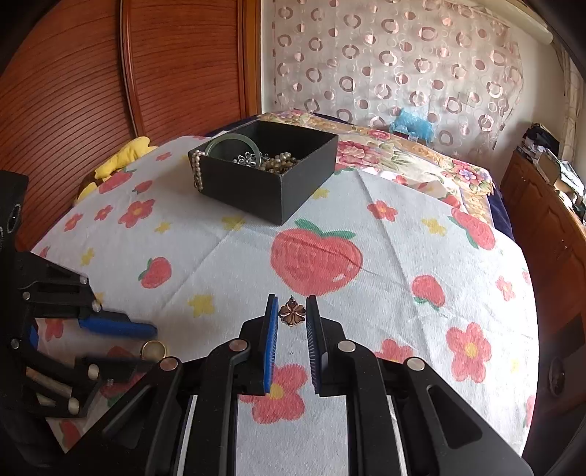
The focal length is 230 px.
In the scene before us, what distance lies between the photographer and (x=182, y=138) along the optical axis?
407mm

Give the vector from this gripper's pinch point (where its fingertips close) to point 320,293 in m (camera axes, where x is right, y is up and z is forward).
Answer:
(0.020, 0.001, 0.037)

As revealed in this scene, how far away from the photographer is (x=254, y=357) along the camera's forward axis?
0.247ft

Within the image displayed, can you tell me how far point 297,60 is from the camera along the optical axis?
1550 millimetres

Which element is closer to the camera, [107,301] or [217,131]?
[107,301]

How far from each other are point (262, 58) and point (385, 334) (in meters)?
2.45

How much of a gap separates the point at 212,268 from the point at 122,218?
0.17m

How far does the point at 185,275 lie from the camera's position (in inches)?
6.88

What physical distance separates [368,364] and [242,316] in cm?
10.6

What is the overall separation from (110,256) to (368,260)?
264 mm

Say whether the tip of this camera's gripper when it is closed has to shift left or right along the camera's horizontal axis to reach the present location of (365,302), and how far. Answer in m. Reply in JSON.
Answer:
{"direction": "right", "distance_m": 0.054}

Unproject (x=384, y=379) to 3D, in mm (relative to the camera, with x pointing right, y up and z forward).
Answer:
(33, -47, 65)

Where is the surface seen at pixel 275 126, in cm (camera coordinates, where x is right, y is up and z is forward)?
(-2.2, 16.3, 27.5)

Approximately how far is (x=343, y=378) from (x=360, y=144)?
1.18m

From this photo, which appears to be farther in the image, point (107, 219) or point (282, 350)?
point (107, 219)

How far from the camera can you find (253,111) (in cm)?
193.6

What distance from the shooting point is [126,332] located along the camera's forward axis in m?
0.12

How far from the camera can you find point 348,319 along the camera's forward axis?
5.95 inches

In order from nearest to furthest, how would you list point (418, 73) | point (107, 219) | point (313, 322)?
point (313, 322) → point (107, 219) → point (418, 73)

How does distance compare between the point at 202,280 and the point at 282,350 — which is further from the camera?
the point at 202,280

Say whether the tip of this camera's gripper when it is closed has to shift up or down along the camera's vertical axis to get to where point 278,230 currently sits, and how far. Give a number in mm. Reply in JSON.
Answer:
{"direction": "up", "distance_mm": 52}

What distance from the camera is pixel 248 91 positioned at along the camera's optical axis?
44.25 inches

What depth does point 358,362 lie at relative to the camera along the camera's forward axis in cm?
6.9

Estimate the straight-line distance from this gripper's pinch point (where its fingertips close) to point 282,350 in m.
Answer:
0.03

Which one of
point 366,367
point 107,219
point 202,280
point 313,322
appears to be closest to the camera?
point 366,367

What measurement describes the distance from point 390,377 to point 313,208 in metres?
0.19

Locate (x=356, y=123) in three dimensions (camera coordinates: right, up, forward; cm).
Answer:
(58.5, 111.7, 177.5)
